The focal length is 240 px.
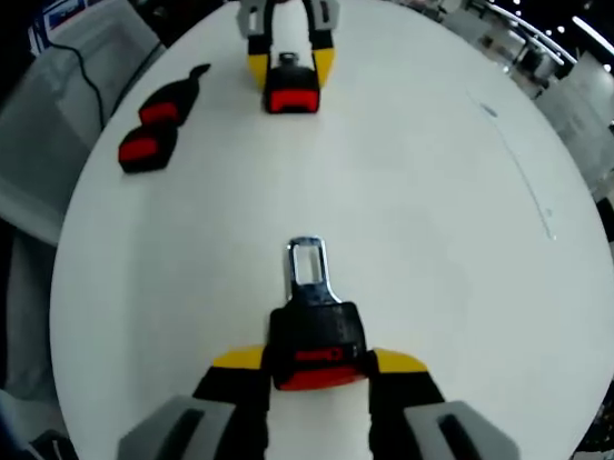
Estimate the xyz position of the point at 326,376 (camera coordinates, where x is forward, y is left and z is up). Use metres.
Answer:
(0.100, -0.010, -0.072)

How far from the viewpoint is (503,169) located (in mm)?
226

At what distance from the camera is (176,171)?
0.17 metres

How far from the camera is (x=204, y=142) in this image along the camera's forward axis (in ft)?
0.62

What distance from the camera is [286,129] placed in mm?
201

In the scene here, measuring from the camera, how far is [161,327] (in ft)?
0.40

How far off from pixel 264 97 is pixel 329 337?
0.23 m

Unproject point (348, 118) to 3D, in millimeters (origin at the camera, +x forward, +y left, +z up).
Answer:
(217, -41, 113)

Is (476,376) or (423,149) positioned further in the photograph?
(423,149)

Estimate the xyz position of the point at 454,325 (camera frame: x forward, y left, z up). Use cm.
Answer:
(13.9, -10.9, -6.8)

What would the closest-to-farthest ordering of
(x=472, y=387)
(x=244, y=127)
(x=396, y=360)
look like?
(x=396, y=360), (x=472, y=387), (x=244, y=127)

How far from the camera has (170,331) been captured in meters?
0.12

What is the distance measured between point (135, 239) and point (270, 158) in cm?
12.6

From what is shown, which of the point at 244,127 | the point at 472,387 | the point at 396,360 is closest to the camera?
the point at 396,360

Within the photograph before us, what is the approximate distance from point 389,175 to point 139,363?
0.792ft

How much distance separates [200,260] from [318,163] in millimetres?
116

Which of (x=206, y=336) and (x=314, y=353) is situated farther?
(x=206, y=336)

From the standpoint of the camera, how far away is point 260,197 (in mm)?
168

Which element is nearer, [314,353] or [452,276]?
[314,353]

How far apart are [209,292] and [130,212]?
0.10 metres

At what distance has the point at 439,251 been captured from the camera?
0.16 metres

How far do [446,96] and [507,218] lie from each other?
0.732 feet

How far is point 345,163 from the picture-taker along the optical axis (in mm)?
188
